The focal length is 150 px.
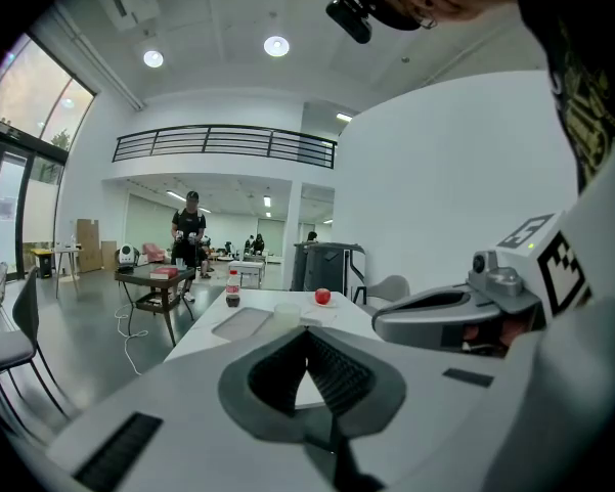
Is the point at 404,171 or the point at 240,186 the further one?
the point at 240,186

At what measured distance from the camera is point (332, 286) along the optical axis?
349.7cm

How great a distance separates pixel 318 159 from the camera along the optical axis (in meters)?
7.59

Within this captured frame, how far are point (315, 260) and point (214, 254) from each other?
39.484 ft

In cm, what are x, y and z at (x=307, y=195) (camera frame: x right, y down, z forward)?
(0.5, -307.5, 915.9)

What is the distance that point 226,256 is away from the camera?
12990 mm

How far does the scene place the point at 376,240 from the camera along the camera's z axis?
4.07 m

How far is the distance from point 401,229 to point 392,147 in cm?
240.0

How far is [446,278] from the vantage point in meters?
2.13

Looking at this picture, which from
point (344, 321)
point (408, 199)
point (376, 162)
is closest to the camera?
point (344, 321)

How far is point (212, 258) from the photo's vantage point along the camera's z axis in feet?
40.79

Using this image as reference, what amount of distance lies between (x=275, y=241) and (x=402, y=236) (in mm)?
12246

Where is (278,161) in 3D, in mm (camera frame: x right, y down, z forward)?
(-1419, -4265, 7088)

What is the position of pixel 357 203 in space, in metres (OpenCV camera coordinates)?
(1.751, -1.508, 5.147)

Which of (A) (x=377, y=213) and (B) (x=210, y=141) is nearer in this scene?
(A) (x=377, y=213)

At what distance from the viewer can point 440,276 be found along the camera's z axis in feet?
7.39

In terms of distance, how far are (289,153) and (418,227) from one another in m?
7.19

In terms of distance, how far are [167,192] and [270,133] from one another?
8.76m

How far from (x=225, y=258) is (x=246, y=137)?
31.572 feet

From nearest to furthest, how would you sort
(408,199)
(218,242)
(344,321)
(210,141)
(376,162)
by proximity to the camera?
(344,321) < (408,199) < (376,162) < (210,141) < (218,242)

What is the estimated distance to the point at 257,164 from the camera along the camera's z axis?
22.618 ft

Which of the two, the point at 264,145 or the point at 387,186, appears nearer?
the point at 387,186

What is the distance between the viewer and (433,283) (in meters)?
2.36
